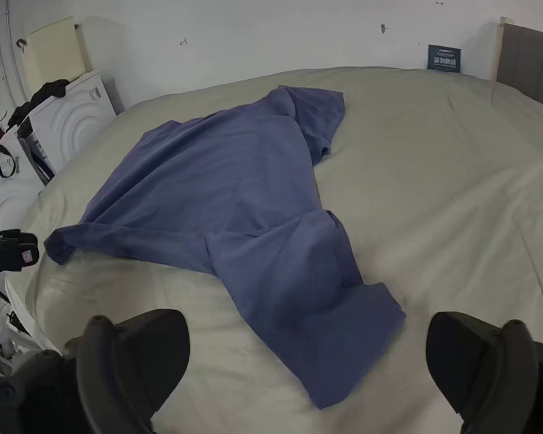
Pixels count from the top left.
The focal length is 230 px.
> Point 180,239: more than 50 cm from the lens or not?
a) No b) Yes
a
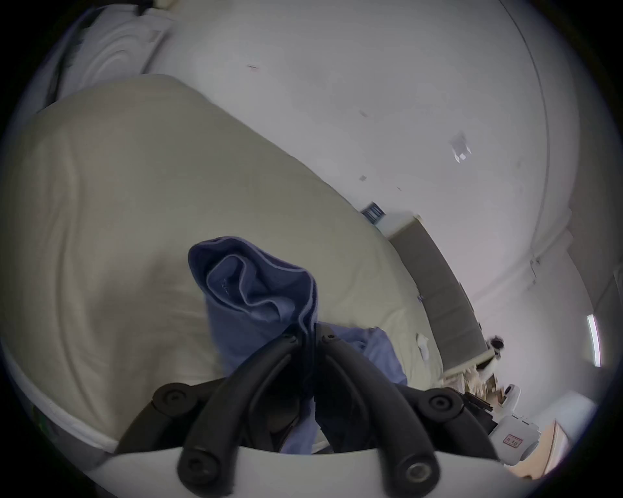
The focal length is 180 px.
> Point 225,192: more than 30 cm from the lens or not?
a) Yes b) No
a
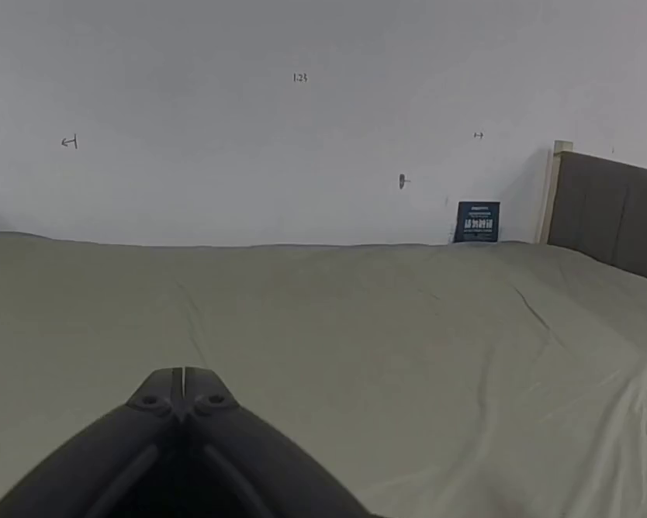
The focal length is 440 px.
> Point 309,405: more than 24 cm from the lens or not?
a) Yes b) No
a
